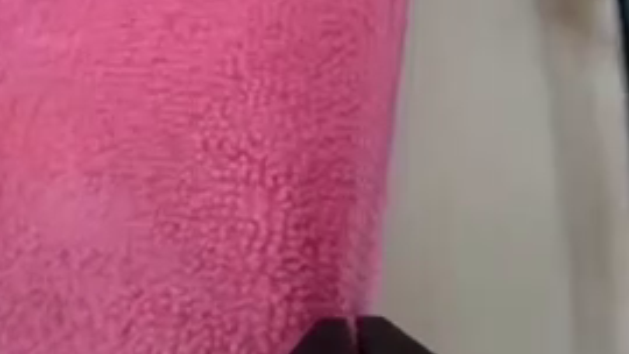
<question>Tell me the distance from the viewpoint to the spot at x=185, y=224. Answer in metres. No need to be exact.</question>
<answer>0.13 m</answer>
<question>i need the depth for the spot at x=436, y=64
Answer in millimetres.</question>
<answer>172 mm</answer>
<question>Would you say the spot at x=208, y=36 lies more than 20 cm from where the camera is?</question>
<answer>no</answer>
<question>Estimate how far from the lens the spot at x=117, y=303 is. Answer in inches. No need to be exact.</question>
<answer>5 in</answer>
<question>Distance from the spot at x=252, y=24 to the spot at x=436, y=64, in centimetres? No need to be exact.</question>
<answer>5 cm</answer>
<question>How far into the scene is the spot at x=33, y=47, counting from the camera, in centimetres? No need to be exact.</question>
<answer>13 cm</answer>
